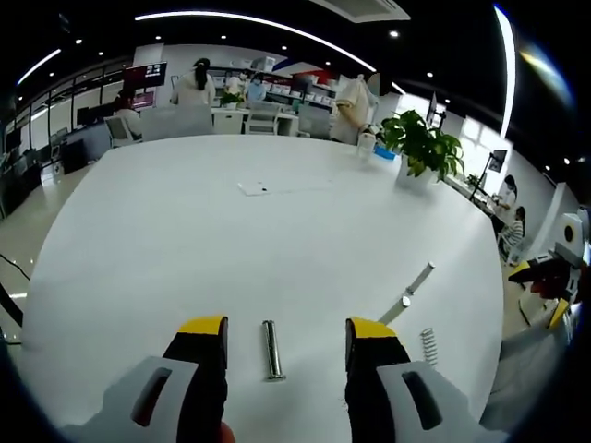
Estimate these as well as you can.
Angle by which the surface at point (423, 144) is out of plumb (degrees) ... 1
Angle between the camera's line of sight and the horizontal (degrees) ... 33
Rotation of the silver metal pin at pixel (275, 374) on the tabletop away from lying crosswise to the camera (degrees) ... 79
